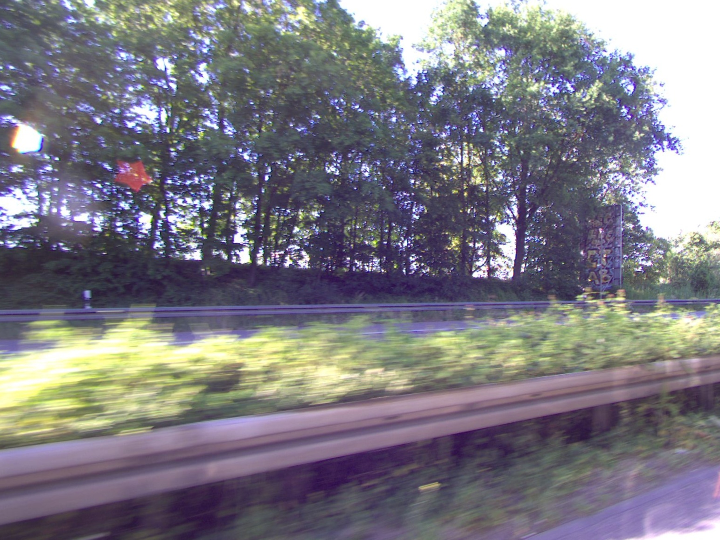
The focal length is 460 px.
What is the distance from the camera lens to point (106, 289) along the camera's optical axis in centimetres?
1776

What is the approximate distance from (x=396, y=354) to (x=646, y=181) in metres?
41.6

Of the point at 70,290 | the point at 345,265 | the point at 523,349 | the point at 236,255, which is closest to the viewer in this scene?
the point at 523,349

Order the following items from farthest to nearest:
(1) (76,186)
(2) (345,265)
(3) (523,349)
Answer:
(2) (345,265)
(1) (76,186)
(3) (523,349)

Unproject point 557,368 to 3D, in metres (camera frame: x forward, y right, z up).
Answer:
(3.65, 1.59, -0.76)

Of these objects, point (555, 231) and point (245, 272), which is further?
point (555, 231)

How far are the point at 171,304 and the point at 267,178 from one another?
6390mm

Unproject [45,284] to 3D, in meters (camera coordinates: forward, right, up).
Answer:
(17.02, -11.40, -0.53)

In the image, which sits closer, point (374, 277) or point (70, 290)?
point (70, 290)

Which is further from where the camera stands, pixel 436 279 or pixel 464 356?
pixel 436 279

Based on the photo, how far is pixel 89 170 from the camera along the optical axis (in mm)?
15856

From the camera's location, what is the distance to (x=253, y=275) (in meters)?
20.9

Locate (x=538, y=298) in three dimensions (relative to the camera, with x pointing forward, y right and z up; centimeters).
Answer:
(2379, 938, -146)

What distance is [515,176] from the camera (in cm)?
2409

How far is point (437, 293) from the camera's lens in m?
24.9

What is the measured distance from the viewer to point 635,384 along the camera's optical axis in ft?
13.6

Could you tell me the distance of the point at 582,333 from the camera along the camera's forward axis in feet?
13.8

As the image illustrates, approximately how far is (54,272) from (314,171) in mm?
10016

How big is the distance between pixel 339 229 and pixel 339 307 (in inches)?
177

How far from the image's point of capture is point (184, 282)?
63.1 ft

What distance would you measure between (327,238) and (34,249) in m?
11.9

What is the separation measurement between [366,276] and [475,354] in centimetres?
1938

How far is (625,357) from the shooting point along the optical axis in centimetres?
397
